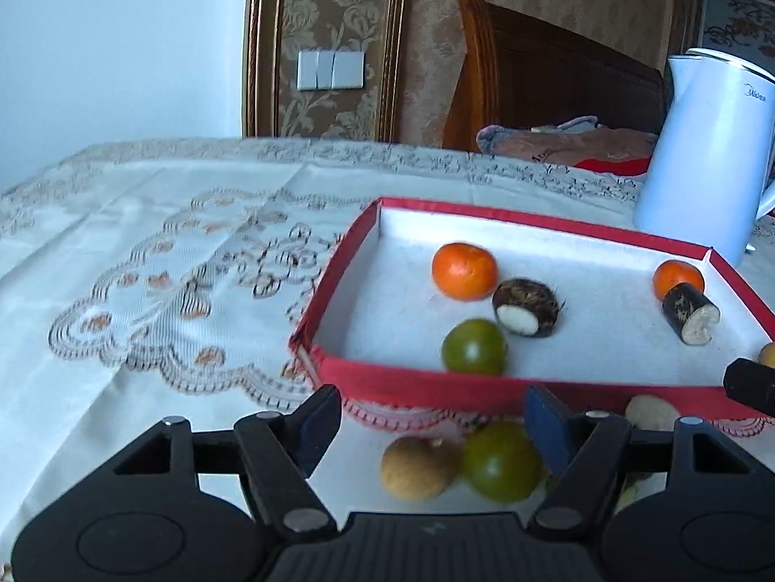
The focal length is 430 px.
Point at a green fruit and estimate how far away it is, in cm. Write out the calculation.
Location: (474, 346)
Edges: (443, 344), (506, 347)
Span in the image = √((506 - 443)² + (347 - 344)²) = 63 px
True span ≈ 3.2 cm
Depth = focal length · true span / span in the image = 430 · 3.2 / 63 = 21.8 cm
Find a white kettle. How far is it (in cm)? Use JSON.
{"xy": [704, 192], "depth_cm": 38.5}
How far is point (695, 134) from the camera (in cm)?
37.4
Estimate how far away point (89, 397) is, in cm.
16.9
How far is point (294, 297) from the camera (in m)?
0.27
